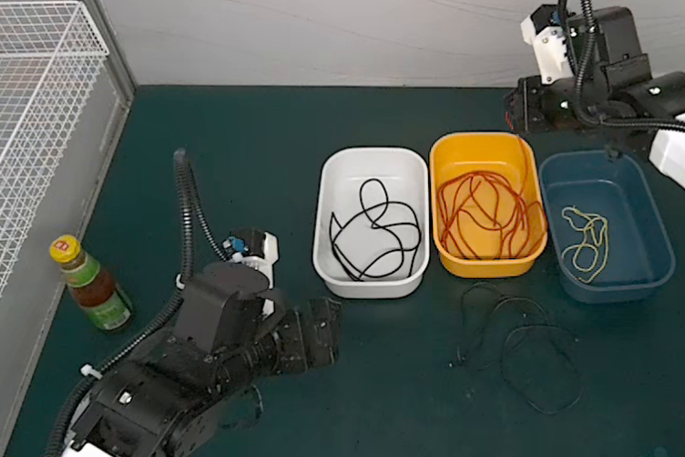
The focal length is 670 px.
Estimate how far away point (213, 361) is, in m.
0.53
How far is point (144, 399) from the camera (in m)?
0.50
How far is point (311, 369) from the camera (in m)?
0.66
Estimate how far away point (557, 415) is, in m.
0.86
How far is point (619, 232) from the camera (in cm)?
103.5
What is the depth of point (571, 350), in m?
0.92
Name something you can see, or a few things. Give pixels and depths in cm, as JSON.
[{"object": "tangled cable pile", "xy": [514, 332], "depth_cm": 91.9}, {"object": "white plastic bin", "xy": [372, 228], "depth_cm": 102.0}, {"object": "sauce bottle yellow cap", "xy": [97, 294], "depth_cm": 85.3}]
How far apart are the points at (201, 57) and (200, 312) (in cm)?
77.3
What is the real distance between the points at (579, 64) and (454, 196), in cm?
42.1
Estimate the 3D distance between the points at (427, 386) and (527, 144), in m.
0.41
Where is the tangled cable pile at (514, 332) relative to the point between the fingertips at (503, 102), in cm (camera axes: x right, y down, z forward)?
2.2, 31.3, 5.3
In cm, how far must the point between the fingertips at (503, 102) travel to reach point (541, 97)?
11.2
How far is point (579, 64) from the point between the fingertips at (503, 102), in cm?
19.6
